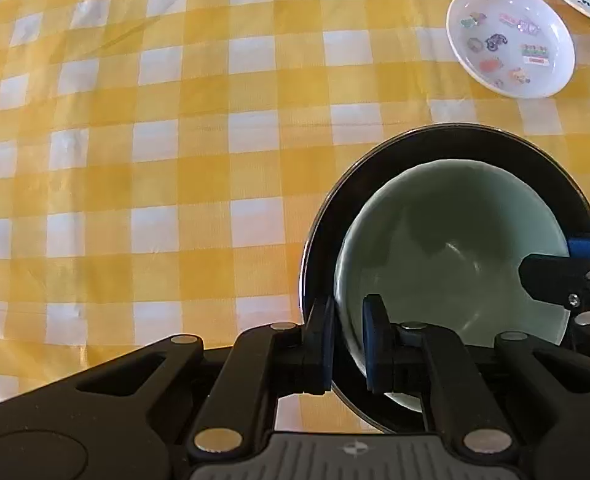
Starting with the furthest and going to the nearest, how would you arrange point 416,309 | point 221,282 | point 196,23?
point 196,23, point 221,282, point 416,309

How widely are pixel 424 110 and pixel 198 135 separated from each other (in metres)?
0.144

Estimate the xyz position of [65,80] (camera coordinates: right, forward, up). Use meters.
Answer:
(-0.170, 0.289, 0.109)

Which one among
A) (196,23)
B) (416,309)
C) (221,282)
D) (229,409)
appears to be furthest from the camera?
(196,23)

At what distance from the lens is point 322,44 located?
0.932ft

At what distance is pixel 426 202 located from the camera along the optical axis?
0.166 metres

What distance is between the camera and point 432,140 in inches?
6.55

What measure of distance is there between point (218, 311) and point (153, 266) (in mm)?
48

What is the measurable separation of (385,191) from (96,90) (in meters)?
0.232

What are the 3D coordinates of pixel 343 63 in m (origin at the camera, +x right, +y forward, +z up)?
(0.030, 0.281, 0.114)

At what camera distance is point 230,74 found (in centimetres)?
28.3

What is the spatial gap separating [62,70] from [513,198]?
0.307 meters

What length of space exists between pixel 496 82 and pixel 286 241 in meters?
0.174

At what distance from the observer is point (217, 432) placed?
6.6cm

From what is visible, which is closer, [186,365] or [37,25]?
[186,365]

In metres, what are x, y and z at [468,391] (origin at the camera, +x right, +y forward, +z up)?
(0.030, 0.074, -0.027)

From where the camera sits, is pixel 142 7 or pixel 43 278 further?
pixel 142 7

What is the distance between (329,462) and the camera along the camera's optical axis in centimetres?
5.9

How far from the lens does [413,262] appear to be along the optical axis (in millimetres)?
178

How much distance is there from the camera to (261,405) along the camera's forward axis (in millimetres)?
74

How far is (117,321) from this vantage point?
263 millimetres

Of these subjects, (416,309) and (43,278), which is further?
(43,278)

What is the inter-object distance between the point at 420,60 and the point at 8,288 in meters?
0.319
